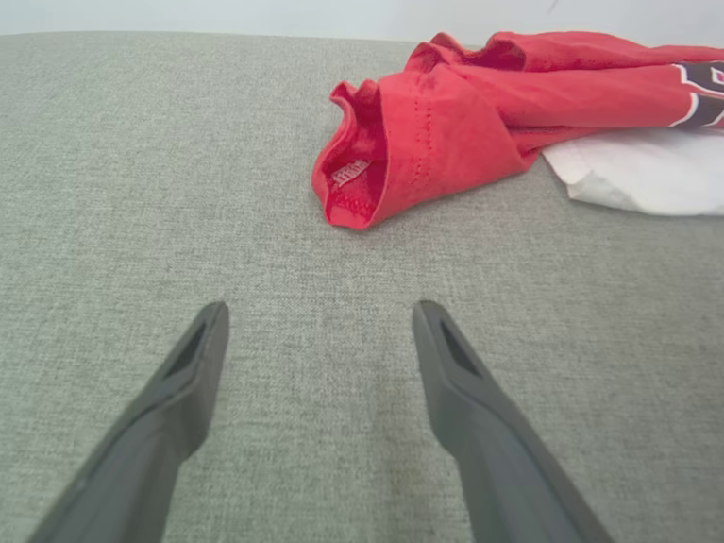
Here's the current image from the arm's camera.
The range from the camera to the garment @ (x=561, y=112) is 20.8 cm.
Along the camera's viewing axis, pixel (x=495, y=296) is 16.2 cm out.
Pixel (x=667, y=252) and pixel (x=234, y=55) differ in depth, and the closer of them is pixel (x=667, y=252).
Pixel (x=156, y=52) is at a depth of 29.8 cm.
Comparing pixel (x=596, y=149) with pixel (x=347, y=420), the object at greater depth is pixel (x=596, y=149).
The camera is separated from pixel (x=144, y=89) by 25.1 cm.
